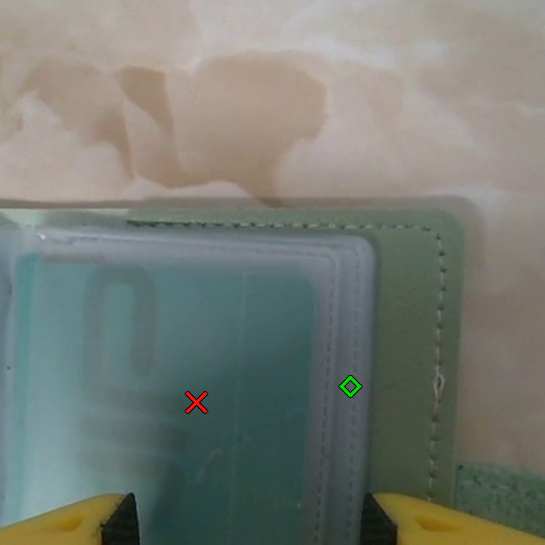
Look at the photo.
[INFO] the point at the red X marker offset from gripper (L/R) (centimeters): 0.9 left
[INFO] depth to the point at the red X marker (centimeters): 9.8
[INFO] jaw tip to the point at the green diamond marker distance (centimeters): 2.7
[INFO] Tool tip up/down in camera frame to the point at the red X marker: up
